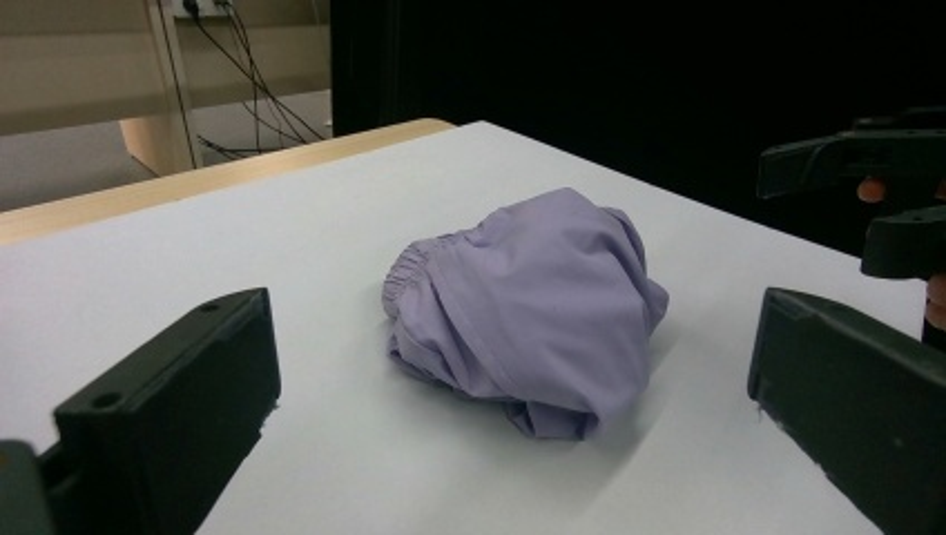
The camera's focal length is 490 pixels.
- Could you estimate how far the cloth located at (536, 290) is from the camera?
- Maybe 8.9 inches.
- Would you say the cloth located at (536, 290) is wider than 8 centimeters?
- yes
